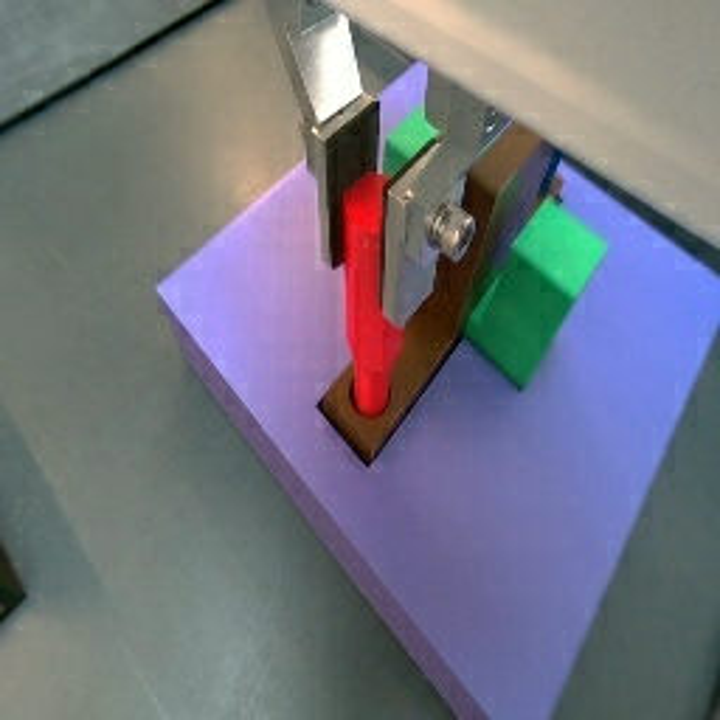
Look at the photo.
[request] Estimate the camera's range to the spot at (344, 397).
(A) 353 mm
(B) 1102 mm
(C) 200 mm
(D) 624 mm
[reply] (C)
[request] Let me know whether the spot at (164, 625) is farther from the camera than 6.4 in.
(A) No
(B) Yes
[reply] (B)
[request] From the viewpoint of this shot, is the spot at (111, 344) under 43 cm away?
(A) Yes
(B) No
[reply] (A)
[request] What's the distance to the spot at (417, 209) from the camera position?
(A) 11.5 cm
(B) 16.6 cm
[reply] (A)
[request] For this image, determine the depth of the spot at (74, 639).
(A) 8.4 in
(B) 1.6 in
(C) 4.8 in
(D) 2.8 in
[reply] (A)
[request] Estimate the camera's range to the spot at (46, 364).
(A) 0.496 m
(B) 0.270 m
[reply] (B)
